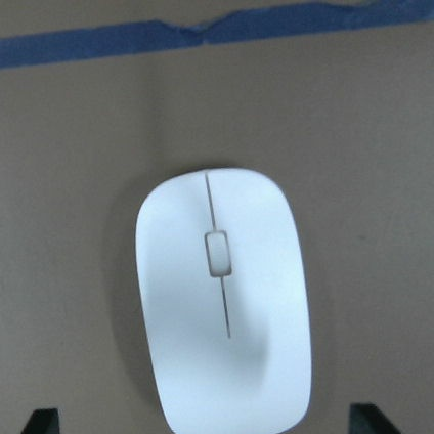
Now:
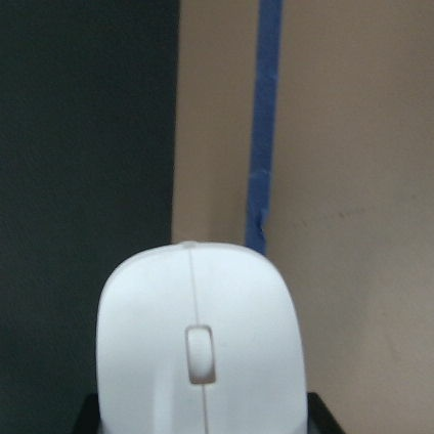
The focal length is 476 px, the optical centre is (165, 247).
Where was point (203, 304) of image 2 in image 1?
moved
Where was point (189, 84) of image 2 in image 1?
out of view
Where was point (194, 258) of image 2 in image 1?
moved
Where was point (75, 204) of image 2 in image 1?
out of view
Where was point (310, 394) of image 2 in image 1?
on the gripper
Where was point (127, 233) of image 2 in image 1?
out of view
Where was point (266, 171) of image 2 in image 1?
out of view
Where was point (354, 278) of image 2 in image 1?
out of view
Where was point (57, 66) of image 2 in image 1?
out of view
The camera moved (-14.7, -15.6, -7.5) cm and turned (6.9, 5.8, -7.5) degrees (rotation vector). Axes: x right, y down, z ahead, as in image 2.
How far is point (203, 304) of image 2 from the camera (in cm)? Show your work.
In image 1: it moved, so can't triangulate
Depth: about 13.0 cm
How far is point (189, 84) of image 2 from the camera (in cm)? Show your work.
In image 1: out of view, so can't triangulate
Depth: about 19.9 cm
